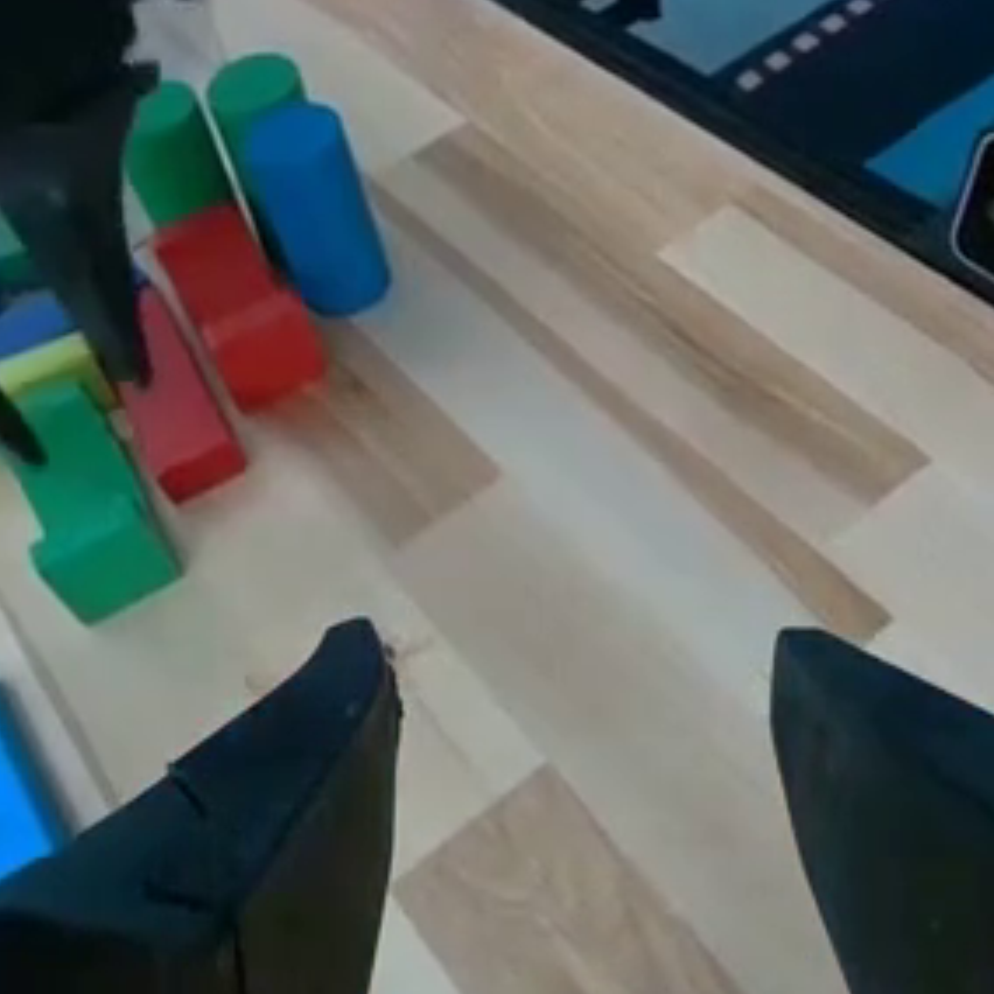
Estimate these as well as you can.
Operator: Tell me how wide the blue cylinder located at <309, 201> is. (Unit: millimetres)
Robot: 29
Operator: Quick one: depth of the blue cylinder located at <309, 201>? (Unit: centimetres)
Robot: 32.9
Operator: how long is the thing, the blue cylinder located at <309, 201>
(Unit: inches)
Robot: 2.5
